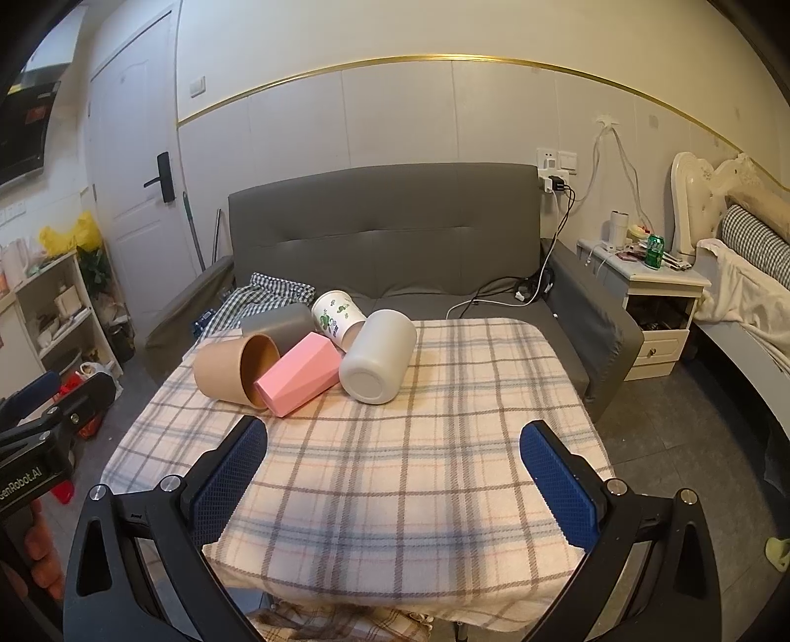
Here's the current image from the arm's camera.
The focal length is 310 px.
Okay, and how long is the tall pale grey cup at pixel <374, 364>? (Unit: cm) about 11.8 centimetres
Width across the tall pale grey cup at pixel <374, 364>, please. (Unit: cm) about 6.5 centimetres
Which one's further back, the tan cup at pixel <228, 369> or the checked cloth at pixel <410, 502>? the tan cup
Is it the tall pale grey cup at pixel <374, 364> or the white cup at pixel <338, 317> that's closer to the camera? the tall pale grey cup
